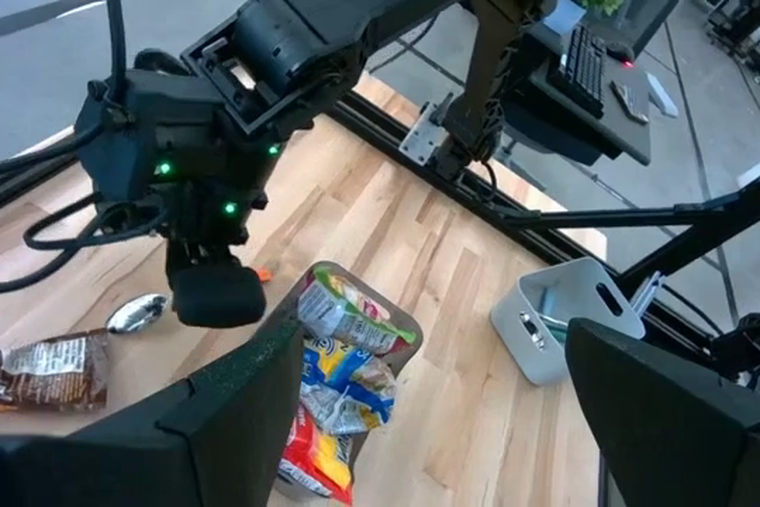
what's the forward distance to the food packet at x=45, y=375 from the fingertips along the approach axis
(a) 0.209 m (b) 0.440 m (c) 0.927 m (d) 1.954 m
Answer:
a
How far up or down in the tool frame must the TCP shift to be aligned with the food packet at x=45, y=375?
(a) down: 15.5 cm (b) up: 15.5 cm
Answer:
a
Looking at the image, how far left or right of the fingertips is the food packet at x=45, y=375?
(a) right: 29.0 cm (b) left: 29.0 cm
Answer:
b
